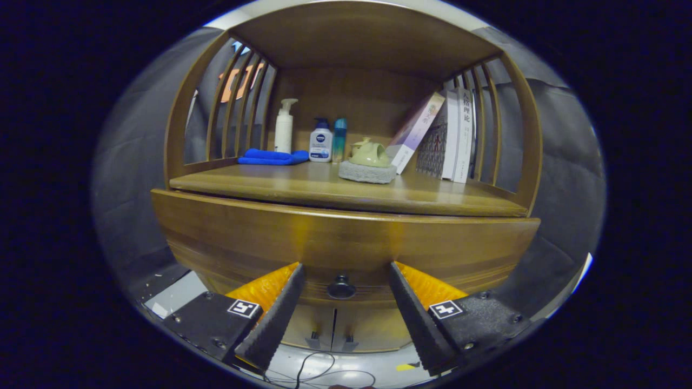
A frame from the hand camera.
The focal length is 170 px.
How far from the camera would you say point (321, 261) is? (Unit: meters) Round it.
Somewhere near 0.14 m.
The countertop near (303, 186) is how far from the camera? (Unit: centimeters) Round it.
Roughly 17 cm from the viewpoint.
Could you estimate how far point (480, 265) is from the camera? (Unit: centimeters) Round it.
I'd say 15 cm.
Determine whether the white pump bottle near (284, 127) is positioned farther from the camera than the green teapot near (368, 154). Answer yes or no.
yes
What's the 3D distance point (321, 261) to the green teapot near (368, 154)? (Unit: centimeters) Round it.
Around 16 cm, point to point.
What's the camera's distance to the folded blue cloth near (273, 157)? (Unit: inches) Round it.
Approximately 14 in.
